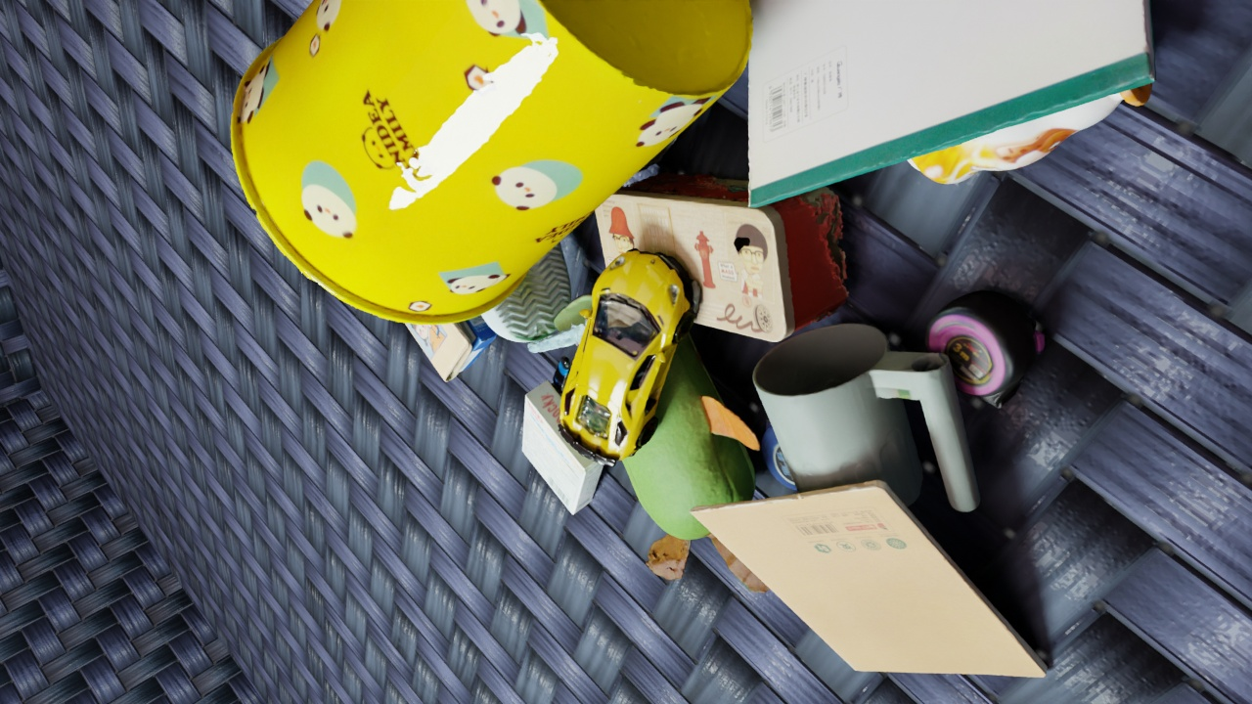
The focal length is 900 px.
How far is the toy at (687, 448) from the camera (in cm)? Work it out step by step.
Opposite edges: (687, 336), (766, 591)
Real span ≈ 20.3 cm
Apparent span = √((766 − 687)² + (591 − 336)²) = 267 px
Depth = focal length × real span ÷ apparent span = 900 × 20.3 ÷ 267 = 68.4 cm
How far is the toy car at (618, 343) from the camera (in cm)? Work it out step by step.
Opposite edges: (652, 252), (579, 451)
Real span ≈ 14.1 cm
Apparent span = √((652 − 579)² + (451 − 252)²) = 212 px
Depth = focal length × real span ÷ apparent span = 900 × 14.1 ÷ 212 = 59.9 cm
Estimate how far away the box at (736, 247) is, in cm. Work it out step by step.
Opposite edges: (600, 243), (845, 269)
Real span ≈ 16.3 cm
Apparent span = √((845 − 600)² + (269 − 243)²) = 246 px
Depth = focal length × real span ÷ apparent span = 900 × 16.3 ÷ 246 = 59.6 cm
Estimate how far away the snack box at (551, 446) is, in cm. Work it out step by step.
Opposite edges: (524, 397), (591, 501)
Real span ≈ 11.2 cm
Apparent span = √((591 − 524)² + (501 − 397)²) = 124 px
Depth = focal length × real span ÷ apparent span = 900 × 11.2 ÷ 124 = 81.3 cm
